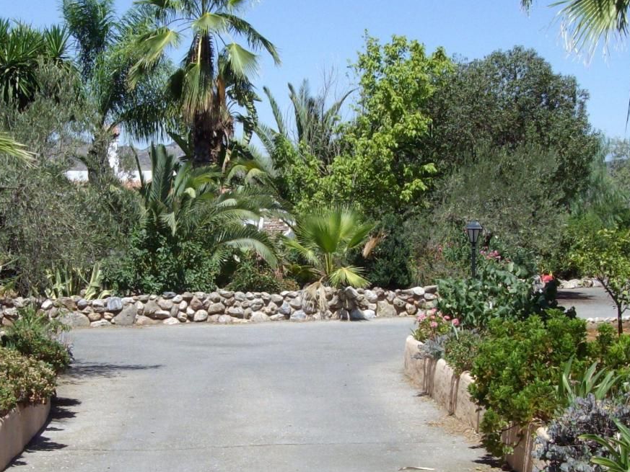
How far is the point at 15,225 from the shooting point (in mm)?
18554

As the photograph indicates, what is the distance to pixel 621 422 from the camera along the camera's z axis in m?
7.97

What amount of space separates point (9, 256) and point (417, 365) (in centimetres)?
673

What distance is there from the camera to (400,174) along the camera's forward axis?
33.3 m

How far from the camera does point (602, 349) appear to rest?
1037 centimetres

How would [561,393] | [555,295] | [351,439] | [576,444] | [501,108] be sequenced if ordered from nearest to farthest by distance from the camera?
1. [576,444]
2. [561,393]
3. [351,439]
4. [555,295]
5. [501,108]

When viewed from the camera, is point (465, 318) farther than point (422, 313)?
No

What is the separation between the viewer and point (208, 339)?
23.1m

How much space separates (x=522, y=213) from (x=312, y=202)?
5366 millimetres

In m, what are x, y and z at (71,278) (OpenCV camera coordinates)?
(-5.54, 0.97, 27.62)

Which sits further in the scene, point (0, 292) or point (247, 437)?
point (0, 292)

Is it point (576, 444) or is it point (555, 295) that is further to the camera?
point (555, 295)

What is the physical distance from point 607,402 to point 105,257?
64.5 feet

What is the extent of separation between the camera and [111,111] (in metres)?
35.1

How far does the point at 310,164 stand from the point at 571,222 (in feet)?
27.3

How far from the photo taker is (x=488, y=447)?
1034cm

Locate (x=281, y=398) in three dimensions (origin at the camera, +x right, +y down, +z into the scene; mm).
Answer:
(-422, 2016, 15060)

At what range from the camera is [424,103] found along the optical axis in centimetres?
3653

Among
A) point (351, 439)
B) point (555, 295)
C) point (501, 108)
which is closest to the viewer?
point (351, 439)

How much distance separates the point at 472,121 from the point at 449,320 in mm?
21372

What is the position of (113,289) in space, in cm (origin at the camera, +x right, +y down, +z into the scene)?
(-457, 121, 2749)

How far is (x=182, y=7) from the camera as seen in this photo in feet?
100

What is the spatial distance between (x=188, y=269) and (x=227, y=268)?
1466 mm
